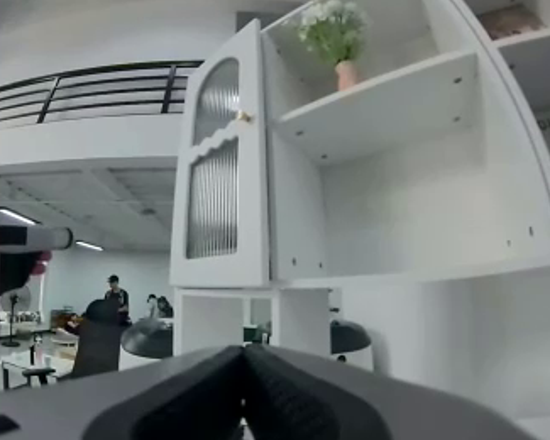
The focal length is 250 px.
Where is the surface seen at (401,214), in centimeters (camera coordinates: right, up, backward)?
(28.6, 1.3, -55.2)

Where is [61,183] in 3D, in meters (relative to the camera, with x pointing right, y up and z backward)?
(-2.738, 0.472, -2.615)

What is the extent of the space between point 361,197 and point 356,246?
0.392ft

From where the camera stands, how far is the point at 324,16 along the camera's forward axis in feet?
1.482

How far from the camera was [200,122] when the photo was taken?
2.050 feet

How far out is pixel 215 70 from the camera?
63.9 cm

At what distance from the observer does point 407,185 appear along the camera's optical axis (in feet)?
1.820

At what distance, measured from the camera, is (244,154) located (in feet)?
1.577

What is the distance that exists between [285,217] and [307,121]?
195 millimetres

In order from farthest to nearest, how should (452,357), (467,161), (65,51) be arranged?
(65,51) → (452,357) → (467,161)

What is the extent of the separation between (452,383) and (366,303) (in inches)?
29.98

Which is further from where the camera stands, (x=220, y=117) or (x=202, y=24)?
(x=202, y=24)

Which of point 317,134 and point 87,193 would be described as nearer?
point 317,134

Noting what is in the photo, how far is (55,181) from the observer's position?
256.7cm

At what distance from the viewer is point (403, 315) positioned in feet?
3.795

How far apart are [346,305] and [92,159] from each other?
2.494 m

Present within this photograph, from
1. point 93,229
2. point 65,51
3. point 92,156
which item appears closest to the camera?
point 92,156

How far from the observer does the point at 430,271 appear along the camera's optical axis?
0.299m

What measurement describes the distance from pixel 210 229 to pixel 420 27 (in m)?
0.743

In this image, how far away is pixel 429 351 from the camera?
0.952 m

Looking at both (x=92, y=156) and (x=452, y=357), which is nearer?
(x=452, y=357)

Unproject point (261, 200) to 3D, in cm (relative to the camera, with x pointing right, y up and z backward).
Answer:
(-2.3, 3.4, -44.1)

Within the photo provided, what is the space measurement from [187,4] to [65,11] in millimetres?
2010
